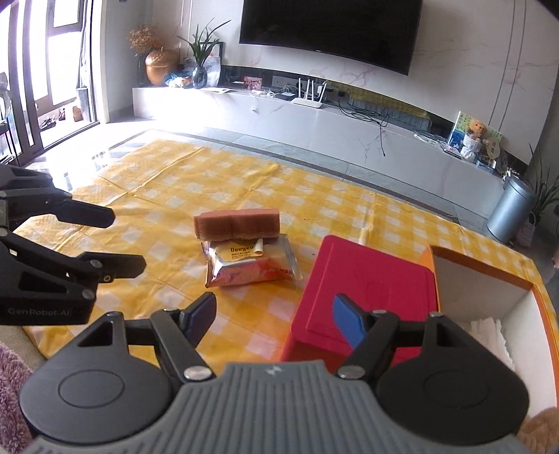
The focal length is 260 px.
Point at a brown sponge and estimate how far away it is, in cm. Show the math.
Position in the image: (251, 222)
Opposite edges: (194, 226), (279, 222)
Apparent size = sqrt((279 - 194)^2 + (226 - 222)^2) = 85 px
Real size ≈ 11.7 cm
Depth = focal length * real size / apparent size = 260 * 11.7 / 85 = 35.8 cm
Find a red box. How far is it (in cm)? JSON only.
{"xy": [377, 279], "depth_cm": 21.2}
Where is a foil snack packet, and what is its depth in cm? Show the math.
Position in the image: (236, 262)
Opposite edges: (207, 264), (294, 256)
Apparent size = sqrt((294 - 207)^2 + (264 - 256)^2) = 87 px
Real size ≈ 11.4 cm
Depth = focal length * real size / apparent size = 260 * 11.4 / 87 = 34.1 cm
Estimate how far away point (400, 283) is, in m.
0.211
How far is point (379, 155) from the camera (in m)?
1.556
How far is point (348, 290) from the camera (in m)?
0.201
